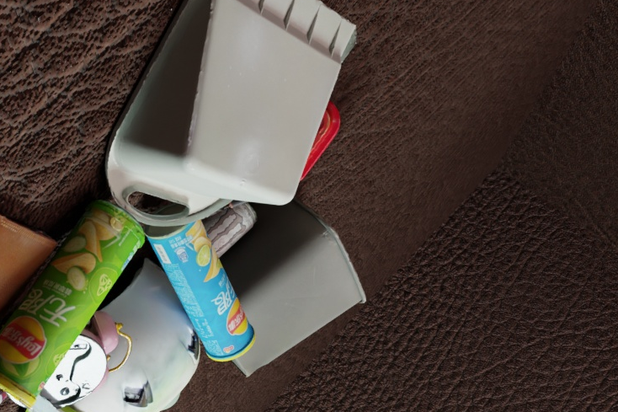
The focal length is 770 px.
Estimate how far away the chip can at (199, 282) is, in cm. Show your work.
Opposite edges: (171, 227), (239, 357)
Actual span across the line of sight ≈ 18.5 cm
Apparent span = √((239 − 171)² + (357 − 227)²) = 147 px
Distance from the camera = focal length × actual span / apparent span = 770 × 18.5 / 147 = 96.9 cm
